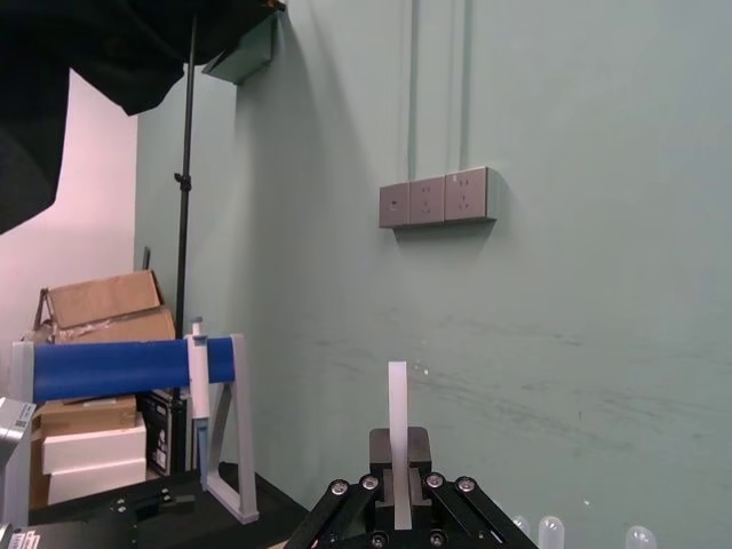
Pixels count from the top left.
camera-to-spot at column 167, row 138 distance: 2.07 metres
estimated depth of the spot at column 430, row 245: 0.89 metres
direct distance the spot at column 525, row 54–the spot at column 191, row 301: 1.49 metres
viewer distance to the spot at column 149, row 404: 1.70 metres
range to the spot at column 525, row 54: 0.74 metres
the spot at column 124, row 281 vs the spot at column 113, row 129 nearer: The spot at column 124, row 281
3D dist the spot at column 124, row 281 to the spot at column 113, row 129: 1.10 metres
